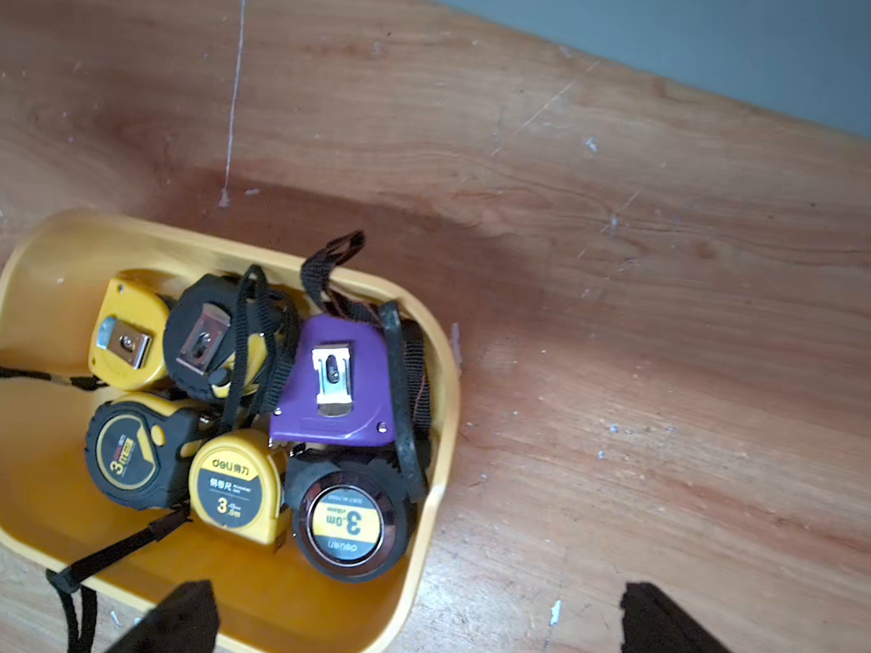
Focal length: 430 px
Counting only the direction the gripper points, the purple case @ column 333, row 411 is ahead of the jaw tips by 113 millimetres.
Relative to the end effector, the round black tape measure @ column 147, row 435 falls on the left.
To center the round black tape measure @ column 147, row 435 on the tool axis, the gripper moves 150 millimetres left and 44 millimetres down.
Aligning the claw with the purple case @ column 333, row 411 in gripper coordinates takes 46 millimetres left and 23 millimetres down.
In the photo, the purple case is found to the left of the gripper.
